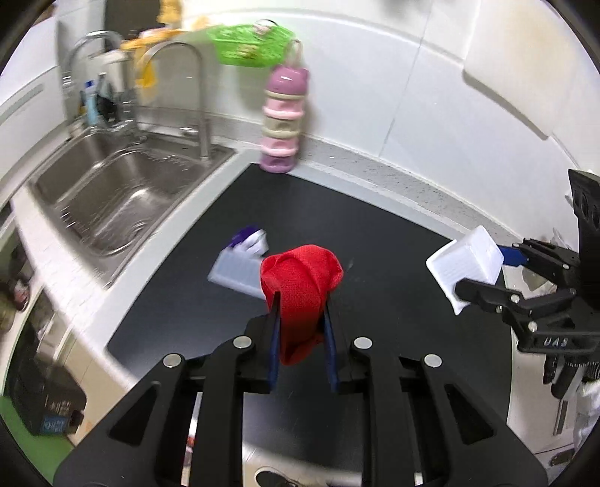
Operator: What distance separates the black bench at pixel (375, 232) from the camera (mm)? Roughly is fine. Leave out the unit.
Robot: 401
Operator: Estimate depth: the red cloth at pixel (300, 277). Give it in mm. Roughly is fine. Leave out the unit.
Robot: 110
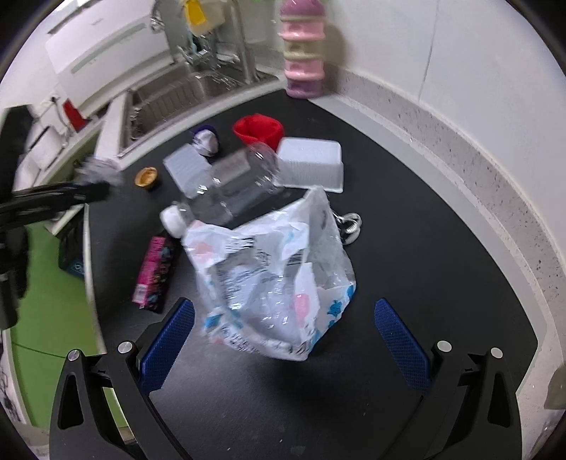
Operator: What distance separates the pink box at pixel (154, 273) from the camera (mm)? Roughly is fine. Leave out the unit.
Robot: 185
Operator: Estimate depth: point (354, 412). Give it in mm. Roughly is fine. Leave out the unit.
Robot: 133
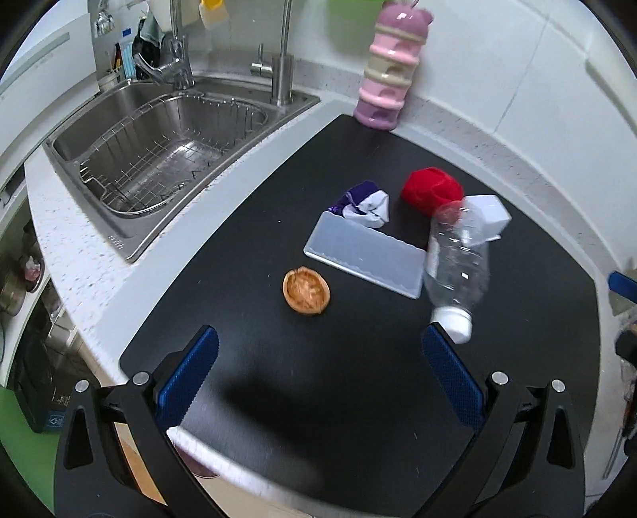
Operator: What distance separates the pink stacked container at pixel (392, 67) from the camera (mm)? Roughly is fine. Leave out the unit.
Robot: 252
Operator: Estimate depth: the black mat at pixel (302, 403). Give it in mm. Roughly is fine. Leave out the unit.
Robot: 154
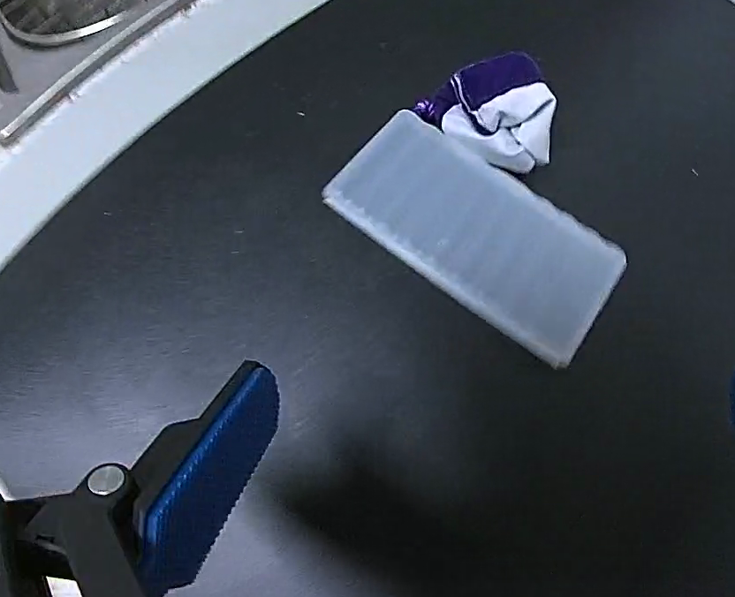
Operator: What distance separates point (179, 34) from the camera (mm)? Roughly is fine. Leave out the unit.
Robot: 235
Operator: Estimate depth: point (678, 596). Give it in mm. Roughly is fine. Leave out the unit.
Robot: 158
